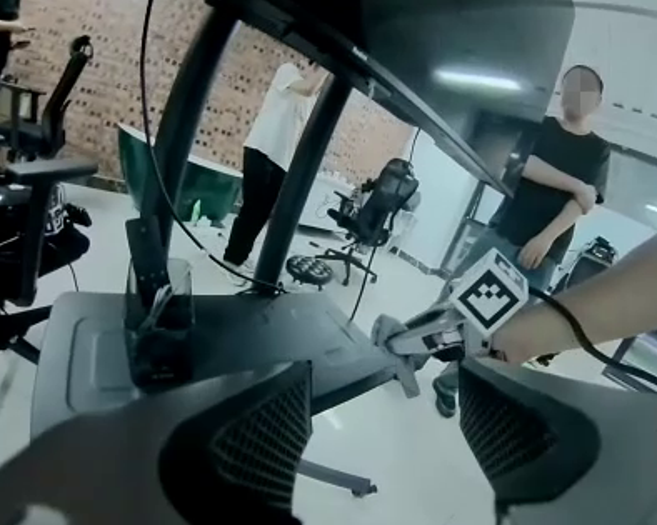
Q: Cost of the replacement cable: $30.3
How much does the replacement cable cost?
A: $30.3
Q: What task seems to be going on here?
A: Handling a cloth at a stand's shelf
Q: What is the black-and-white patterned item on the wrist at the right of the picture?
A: It is a square marker with a black-and-white pattern, like a printed tracking tag.
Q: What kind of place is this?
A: It is an indoor room with a pale floor and a brick-patterned wall.
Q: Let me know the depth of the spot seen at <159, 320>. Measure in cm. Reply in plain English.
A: Depth: 27.5 cm.
